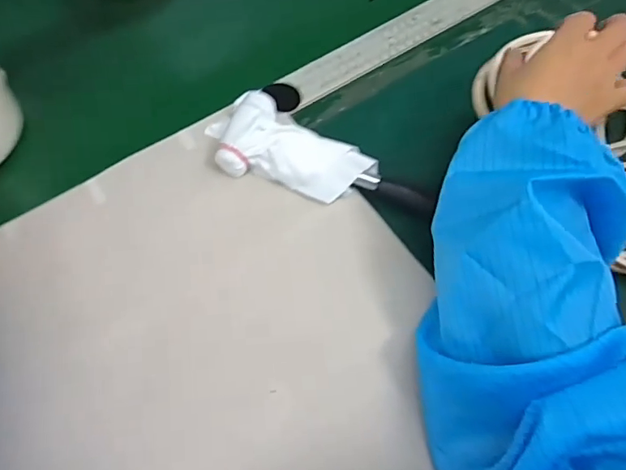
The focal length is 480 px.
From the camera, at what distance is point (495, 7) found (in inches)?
20.88

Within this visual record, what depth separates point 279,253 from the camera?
1.310 feet

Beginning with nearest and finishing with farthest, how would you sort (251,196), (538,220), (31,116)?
(538,220), (251,196), (31,116)

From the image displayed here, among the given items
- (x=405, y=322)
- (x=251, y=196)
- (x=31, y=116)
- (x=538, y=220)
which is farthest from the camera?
(x=31, y=116)

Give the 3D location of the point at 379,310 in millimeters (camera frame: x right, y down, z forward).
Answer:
(47, 55, 378)

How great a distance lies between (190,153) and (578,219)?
0.297 meters

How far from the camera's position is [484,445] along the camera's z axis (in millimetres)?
321

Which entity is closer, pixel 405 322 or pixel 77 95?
pixel 405 322

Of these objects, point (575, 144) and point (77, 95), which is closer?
point (575, 144)

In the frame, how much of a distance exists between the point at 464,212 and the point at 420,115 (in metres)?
0.166

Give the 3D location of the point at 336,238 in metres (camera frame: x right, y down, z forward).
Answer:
(0.016, 0.001, 0.403)

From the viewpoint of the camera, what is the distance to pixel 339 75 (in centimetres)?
47.6

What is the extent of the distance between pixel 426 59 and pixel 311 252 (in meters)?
0.241

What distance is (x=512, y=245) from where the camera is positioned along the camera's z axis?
30.9 centimetres

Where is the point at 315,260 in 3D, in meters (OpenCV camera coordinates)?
(-0.002, 0.019, 0.397)

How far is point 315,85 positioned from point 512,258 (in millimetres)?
254

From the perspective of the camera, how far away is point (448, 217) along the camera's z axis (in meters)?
0.332

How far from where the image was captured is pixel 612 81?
36.4cm

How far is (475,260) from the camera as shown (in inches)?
12.64

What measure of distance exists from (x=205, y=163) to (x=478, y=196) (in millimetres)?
226

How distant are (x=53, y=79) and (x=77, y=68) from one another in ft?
0.116

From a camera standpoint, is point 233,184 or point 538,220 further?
point 233,184

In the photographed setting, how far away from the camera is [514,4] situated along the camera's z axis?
0.533 meters
